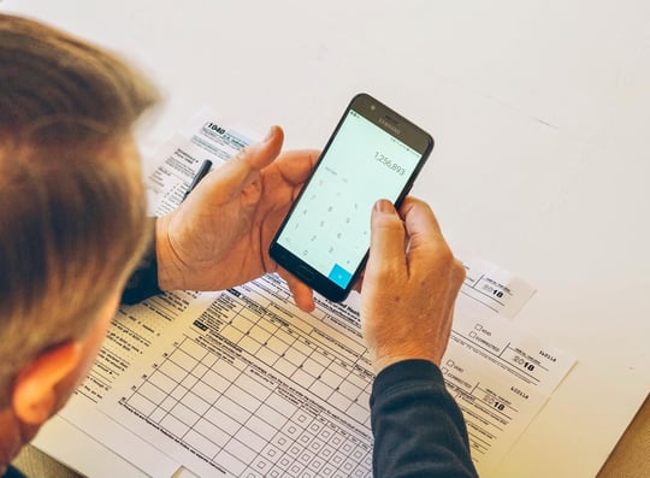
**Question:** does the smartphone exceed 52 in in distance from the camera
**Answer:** No.

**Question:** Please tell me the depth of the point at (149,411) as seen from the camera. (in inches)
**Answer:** 33.7 in.

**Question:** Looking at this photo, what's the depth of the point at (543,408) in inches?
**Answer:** 33.7 in.

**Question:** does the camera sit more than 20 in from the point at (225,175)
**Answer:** Yes.

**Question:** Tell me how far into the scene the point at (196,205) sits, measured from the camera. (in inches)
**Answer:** 35.0 in.

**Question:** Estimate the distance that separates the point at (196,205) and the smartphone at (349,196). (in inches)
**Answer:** 4.2 in.

